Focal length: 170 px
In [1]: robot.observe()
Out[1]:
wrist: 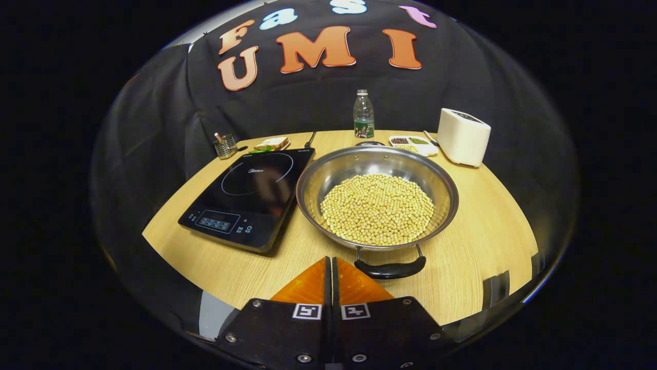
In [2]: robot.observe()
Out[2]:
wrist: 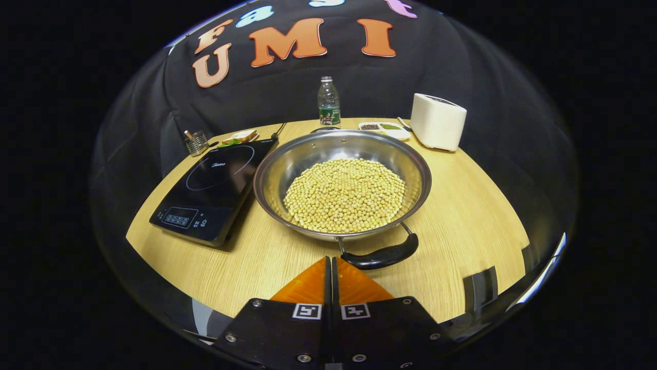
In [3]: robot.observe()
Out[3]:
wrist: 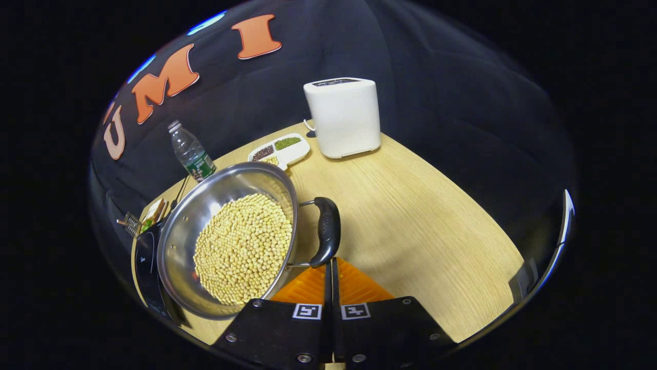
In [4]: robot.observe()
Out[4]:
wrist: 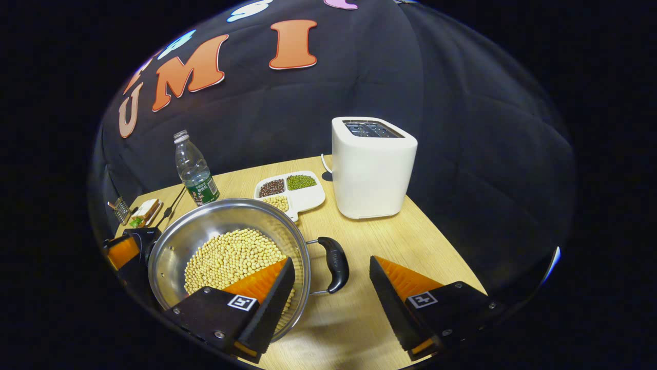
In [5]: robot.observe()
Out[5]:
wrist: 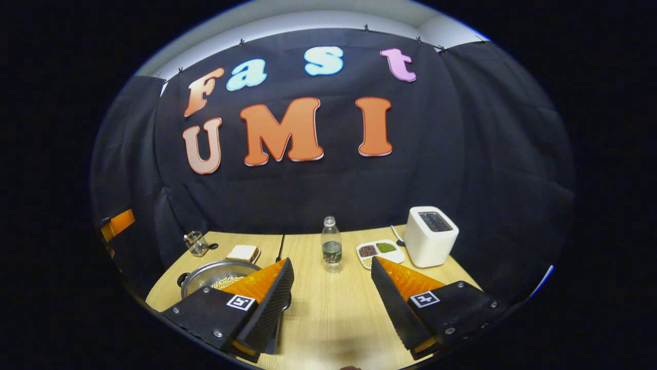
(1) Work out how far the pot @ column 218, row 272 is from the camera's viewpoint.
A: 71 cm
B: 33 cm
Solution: B
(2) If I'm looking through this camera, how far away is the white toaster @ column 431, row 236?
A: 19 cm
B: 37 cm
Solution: B
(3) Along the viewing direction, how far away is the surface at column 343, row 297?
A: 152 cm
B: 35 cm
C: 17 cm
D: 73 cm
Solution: B
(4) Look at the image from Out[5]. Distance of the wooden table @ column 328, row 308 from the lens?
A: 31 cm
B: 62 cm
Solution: A
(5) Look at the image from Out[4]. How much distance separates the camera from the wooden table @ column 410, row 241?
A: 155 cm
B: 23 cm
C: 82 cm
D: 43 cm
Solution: B
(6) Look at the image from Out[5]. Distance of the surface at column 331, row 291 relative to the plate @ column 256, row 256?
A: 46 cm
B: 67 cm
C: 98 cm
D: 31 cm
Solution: D
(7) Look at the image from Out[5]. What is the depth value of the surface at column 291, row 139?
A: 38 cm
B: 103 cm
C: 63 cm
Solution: C
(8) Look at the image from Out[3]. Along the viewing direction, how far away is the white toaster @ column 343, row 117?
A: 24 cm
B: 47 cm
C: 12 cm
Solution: A
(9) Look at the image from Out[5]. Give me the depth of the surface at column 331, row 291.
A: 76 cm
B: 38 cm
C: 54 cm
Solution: B
